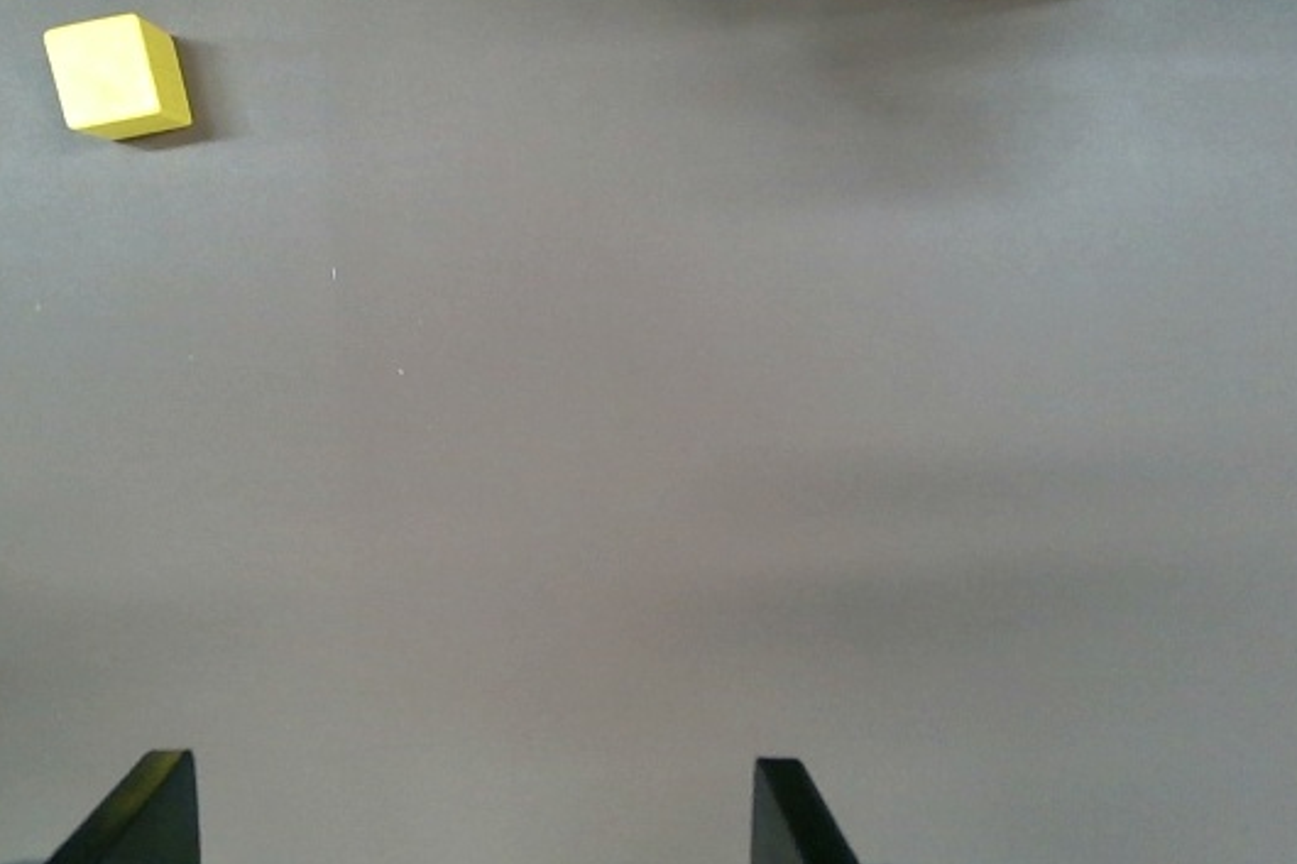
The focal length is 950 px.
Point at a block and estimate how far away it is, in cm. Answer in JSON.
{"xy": [113, 64], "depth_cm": 47.1}
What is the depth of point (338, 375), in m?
0.556
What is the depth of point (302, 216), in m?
0.537
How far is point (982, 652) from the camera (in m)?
0.595
